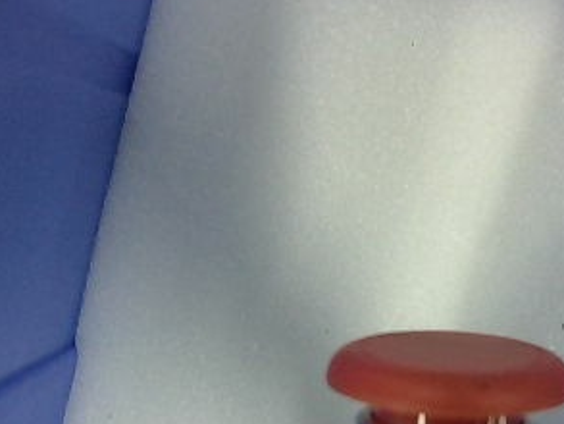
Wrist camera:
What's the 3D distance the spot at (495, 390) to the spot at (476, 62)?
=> 12.6 centimeters
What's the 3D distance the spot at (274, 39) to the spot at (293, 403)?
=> 10.1 centimeters
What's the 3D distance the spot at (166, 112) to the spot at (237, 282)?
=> 5.0 centimeters
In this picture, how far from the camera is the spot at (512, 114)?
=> 24.5 centimeters
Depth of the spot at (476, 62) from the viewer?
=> 24.5 centimeters
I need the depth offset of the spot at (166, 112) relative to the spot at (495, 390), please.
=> 11.3 centimeters
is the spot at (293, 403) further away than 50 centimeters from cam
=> no
